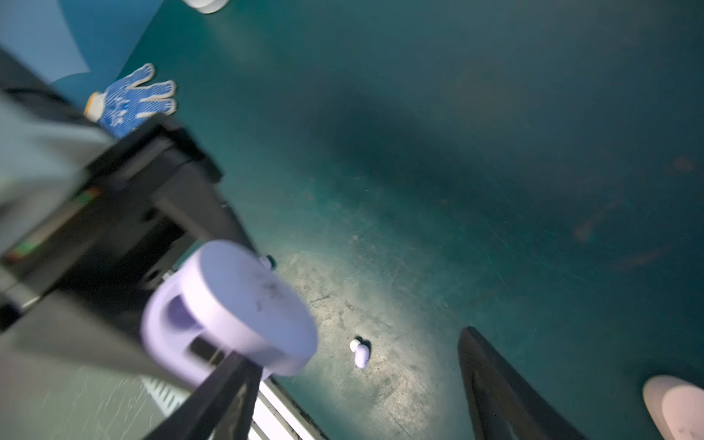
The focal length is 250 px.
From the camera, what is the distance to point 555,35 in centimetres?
28.9

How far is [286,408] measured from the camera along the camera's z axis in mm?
298

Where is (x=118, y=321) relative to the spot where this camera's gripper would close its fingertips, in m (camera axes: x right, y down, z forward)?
(-0.090, -0.007, 0.000)

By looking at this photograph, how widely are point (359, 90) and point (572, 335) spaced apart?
35.2 centimetres

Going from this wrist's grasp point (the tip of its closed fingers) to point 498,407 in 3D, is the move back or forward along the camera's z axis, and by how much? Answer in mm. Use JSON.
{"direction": "back", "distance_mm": 20}

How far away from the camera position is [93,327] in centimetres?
8.8

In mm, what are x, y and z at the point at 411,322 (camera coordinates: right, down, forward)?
(65, 127, 276)

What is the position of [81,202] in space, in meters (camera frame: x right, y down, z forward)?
(-0.105, 0.001, 0.094)

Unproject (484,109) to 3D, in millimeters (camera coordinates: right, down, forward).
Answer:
(156, -103, 296)

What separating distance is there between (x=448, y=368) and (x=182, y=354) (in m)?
0.263

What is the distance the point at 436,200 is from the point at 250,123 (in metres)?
0.298

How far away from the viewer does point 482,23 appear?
316 mm

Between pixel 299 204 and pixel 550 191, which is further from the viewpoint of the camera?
pixel 299 204

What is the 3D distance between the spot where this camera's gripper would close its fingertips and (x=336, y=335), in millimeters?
226

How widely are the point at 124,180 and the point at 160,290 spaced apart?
46 millimetres

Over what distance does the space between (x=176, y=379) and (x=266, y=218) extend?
27.1cm

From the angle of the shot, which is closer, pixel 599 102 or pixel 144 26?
pixel 599 102

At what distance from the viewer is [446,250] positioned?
0.918 ft

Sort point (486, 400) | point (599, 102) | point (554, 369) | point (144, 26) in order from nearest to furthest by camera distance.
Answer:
point (486, 400) < point (554, 369) < point (599, 102) < point (144, 26)

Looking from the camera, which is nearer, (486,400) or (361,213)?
(486,400)

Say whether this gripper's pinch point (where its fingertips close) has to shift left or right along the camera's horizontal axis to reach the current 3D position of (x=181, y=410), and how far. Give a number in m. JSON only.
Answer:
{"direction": "left", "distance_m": 0.041}

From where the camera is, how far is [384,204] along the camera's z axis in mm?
308

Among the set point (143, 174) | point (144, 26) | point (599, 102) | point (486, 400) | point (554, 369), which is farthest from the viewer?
point (144, 26)

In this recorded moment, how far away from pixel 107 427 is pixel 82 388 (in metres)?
0.077

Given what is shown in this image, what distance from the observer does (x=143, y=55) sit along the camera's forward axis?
0.491 meters

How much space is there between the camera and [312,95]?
0.365 metres

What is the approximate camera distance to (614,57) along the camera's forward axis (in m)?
0.269
